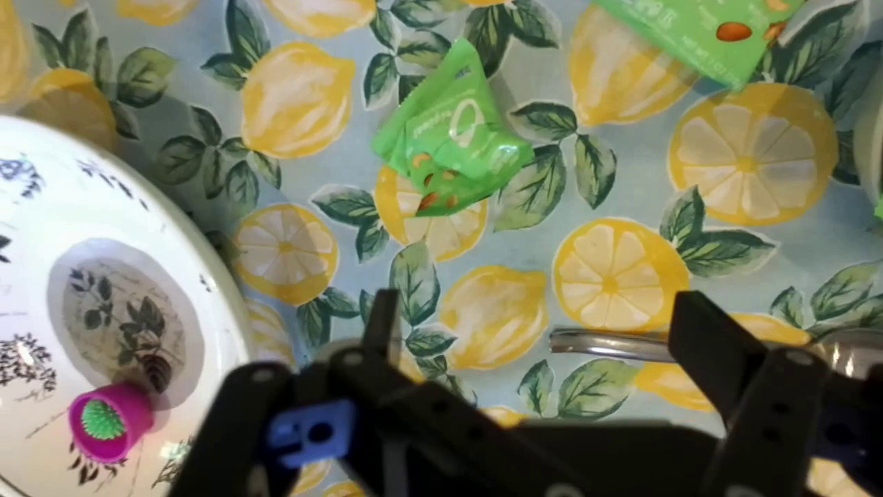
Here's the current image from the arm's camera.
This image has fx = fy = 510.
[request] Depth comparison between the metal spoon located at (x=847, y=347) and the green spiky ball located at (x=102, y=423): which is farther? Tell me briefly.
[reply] The farther one is the green spiky ball.
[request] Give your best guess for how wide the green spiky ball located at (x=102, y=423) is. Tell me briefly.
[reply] Just about 3.4 centimeters.
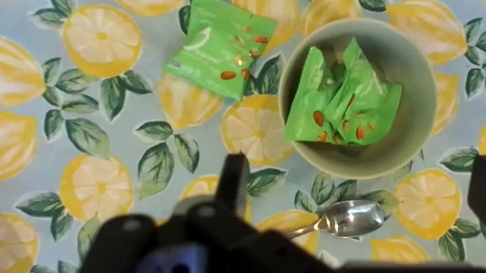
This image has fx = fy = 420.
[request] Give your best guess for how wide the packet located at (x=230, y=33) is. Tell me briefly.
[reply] Just about 7.1 centimeters.
